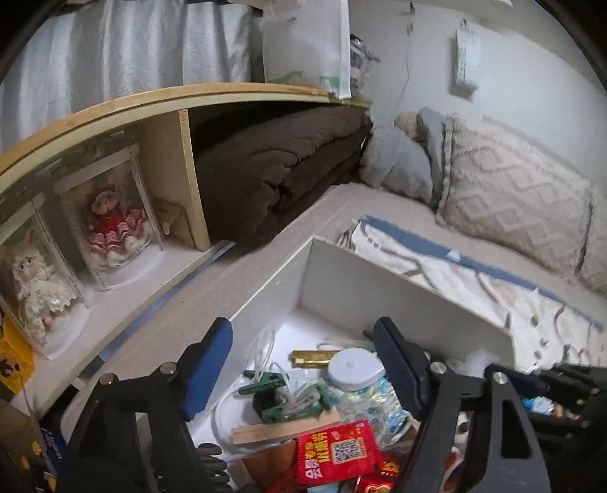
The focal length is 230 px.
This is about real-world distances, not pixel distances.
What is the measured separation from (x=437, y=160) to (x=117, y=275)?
0.877 metres

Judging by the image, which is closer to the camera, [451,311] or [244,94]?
[451,311]

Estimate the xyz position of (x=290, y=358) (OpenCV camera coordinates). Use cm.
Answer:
(-1.2, 11.2, 25.0)

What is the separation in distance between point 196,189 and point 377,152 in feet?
1.842

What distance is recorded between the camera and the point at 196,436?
16.0 centimetres

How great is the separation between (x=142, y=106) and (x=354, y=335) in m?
0.393

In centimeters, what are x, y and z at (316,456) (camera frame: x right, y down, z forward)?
(1.2, 15.5, 13.5)

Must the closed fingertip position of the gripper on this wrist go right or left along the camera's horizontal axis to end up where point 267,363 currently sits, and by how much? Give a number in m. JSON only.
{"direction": "left", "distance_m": 0.037}

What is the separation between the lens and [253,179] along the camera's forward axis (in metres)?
0.350

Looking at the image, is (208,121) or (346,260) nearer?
(346,260)

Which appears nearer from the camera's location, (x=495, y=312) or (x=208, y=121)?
(x=495, y=312)

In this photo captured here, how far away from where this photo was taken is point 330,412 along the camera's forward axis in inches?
6.78

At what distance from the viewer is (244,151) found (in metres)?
0.368

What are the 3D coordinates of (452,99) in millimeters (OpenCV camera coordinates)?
(702, -741, 710)

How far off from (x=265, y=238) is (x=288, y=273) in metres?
0.241

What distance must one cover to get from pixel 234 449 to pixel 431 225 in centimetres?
68.7

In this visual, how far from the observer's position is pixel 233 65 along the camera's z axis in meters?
0.532

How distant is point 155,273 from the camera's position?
34.2 cm

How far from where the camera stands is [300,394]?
0.191 m

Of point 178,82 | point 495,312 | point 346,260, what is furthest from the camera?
point 178,82

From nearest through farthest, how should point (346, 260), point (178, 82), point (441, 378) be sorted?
point (441, 378)
point (346, 260)
point (178, 82)

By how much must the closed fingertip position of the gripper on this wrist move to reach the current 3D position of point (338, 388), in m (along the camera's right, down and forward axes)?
(0.038, 0.092, 0.073)

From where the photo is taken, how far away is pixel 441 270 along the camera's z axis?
39.6cm

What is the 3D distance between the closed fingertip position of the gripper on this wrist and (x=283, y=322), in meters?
0.160

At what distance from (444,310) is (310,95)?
56.9 cm

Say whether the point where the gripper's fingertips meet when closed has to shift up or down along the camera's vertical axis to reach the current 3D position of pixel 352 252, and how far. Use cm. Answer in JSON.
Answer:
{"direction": "up", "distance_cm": 4.2}

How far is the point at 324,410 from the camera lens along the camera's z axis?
0.570ft
